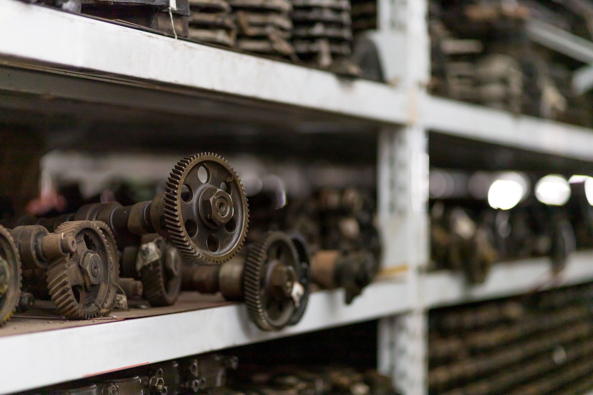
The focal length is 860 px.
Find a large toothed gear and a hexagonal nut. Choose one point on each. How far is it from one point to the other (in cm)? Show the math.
Large toothed gear: at (206, 209), depth ~ 117.4 cm
Hexagonal nut: at (216, 206), depth ~ 117.2 cm
Difference in the image plane ~ 1.4 cm
Depth difference = 117.4 - 117.2 = 0.2 cm
Straight-line distance = sqrt(difference in the image plane**2 + depth difference**2) = sqrt(1.4**2 + 0.2**2) = 1.4 cm
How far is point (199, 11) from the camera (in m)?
1.422
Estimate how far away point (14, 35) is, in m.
1.055
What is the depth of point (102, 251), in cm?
117.7
